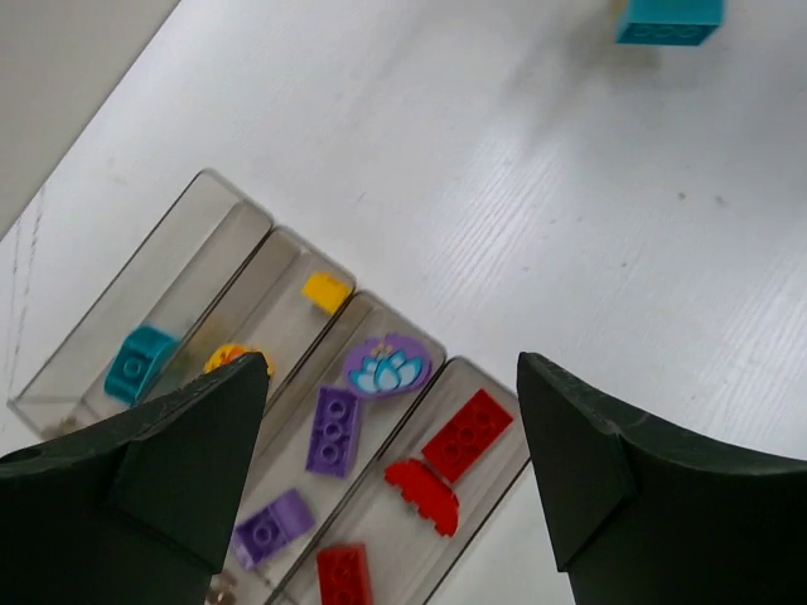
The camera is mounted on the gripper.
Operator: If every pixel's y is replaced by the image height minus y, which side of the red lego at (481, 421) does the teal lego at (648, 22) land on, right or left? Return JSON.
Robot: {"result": "right"}
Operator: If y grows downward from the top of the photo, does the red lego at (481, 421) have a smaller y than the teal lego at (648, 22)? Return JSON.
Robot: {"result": "no"}
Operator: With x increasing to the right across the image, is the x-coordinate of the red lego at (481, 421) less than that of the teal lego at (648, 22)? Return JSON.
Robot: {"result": "yes"}
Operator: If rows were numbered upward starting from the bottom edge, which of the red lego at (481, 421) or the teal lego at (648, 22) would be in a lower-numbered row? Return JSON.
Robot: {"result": "the red lego"}
